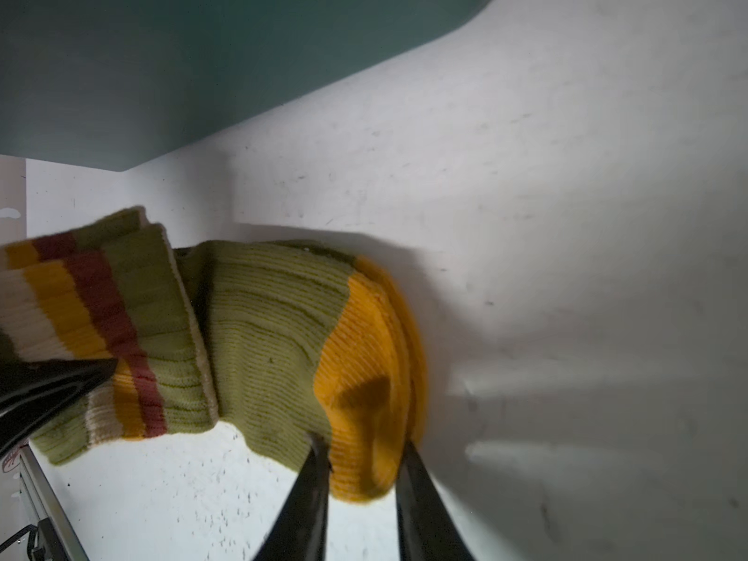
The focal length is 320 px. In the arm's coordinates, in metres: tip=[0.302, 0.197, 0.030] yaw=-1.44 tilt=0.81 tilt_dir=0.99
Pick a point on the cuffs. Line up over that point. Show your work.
Cuffs: pixel (75, 316)
Where the gripper would land: (373, 445)
Gap right in the picture ≈ -0.087 m
Gap up in the picture ≈ 0.038 m
Picture right, in the arm's axes = (cos(yaw), sin(yaw)) = (cos(-1.44), sin(-1.44)) = (0.130, -0.991)
Picture up, in the arm's axes = (-sin(yaw), cos(yaw)) = (0.991, 0.130)
Move = gap right × picture right + gap up × picture up = -0.087 × (0.130, -0.991) + 0.038 × (0.991, 0.130) = (0.026, 0.091) m
Goal = tip + move = (0.302, 0.197) + (0.026, 0.091) = (0.328, 0.288) m
Distance to move = √(0.026² + 0.091²) = 0.095 m
Lined up already (within 0.02 m)? 0.095 ≥ 0.02, so no
